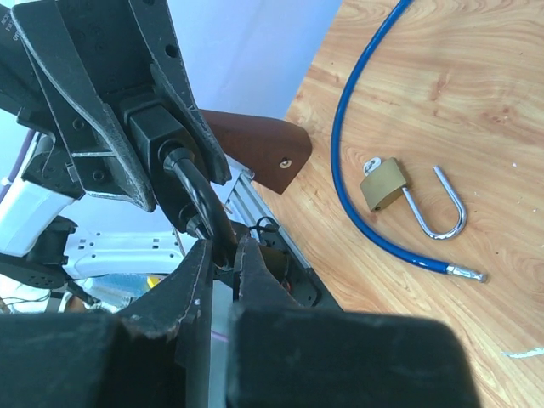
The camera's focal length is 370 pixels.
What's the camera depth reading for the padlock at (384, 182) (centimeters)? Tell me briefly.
It's about 43.8 cm away.
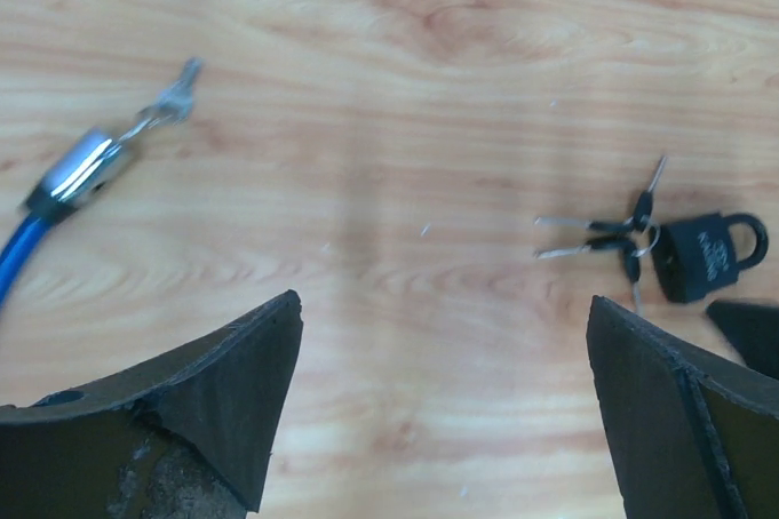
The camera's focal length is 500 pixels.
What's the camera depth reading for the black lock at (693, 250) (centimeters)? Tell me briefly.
It's about 32.7 cm away.
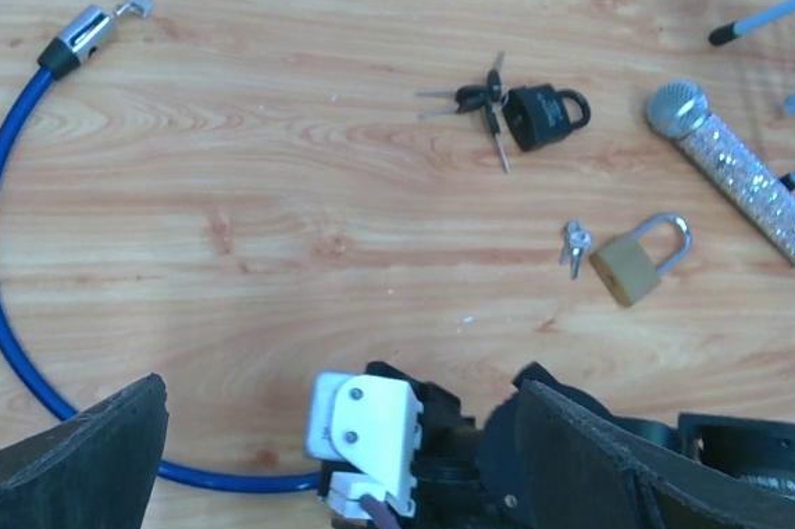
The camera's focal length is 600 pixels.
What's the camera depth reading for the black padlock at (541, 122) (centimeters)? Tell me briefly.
It's about 53.0 cm away.
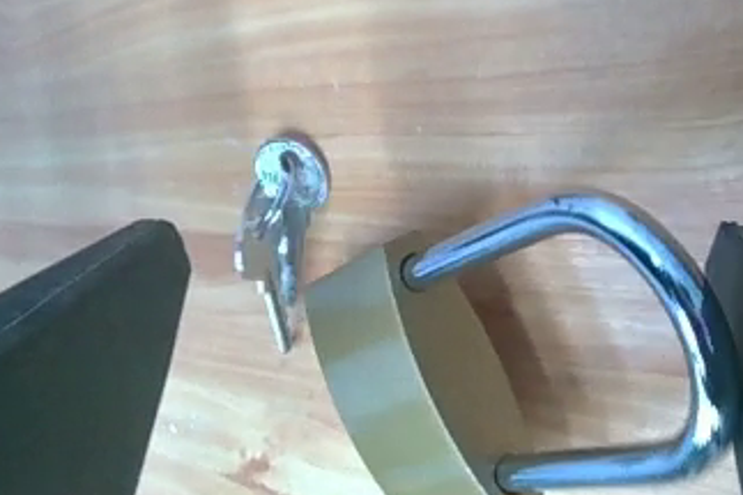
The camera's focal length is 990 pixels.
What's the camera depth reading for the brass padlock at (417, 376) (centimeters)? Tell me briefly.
It's about 17.8 cm away.
